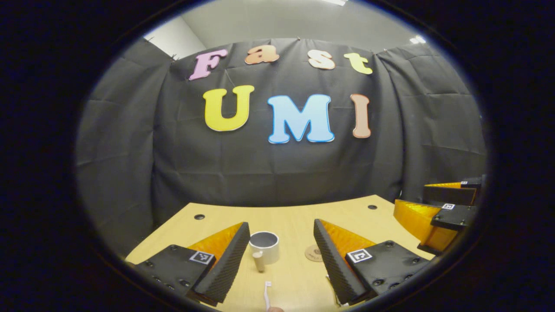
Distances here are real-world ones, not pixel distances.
distance the spot at pixel (366,148) and the spot at pixel (295,150)
Reply in plain English.
From the spot at pixel (366,148) to the spot at pixel (295,150) it is 41.2 cm.
What's the distance from my viewpoint to the spot at pixel (177,198)? Reply in plain English.
In camera coordinates, the spot at pixel (177,198) has a depth of 76.4 cm.
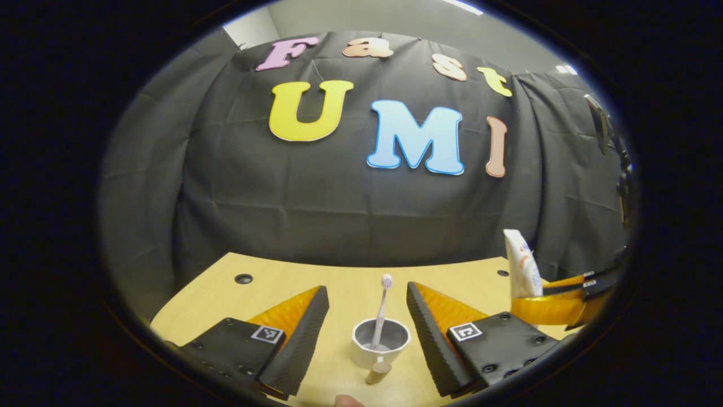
distance the spot at pixel (420,219) and the spot at pixel (424,120)
Reply in plain English.
From the spot at pixel (420,219) to the spot at pixel (424,120) it is 44.4 cm.
What's the distance from my viewpoint to the spot at pixel (243,189)? Reply in plain English.
In camera coordinates, the spot at pixel (243,189) has a depth of 60.2 cm.
